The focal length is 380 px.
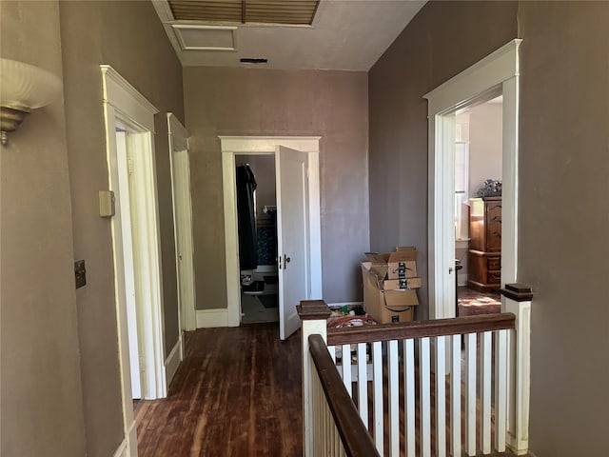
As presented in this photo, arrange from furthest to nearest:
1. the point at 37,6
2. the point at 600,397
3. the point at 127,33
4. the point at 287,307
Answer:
1. the point at 287,307
2. the point at 127,33
3. the point at 600,397
4. the point at 37,6

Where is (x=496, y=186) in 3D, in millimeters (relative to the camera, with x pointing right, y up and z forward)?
(2900, 640, 5750)

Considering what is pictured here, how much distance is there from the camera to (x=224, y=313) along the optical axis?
14.6ft

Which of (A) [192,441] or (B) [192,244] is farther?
(B) [192,244]

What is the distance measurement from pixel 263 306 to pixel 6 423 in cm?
439

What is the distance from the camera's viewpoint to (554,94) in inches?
68.9

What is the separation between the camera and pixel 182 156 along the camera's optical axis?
4137 millimetres

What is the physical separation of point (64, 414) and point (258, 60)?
12.0 ft

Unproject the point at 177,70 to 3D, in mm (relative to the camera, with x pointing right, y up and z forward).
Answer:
(-1312, 1627, 3928)

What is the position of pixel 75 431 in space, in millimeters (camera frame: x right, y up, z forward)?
(-872, -774, 1448)

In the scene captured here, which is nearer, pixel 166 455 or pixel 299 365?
pixel 166 455

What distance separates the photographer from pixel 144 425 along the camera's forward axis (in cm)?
250

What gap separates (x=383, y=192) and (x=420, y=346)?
2438 millimetres

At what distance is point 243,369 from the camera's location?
10.8 ft

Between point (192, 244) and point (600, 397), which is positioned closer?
point (600, 397)

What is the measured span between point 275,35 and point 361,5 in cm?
89

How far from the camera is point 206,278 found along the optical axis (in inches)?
174

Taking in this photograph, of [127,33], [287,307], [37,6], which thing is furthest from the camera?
[287,307]

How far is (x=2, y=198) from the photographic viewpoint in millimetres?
1110

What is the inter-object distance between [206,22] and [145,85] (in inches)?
36.1

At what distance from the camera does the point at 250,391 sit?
2.90 meters

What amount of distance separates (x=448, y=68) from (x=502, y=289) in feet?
5.14

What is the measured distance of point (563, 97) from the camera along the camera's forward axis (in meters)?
1.70
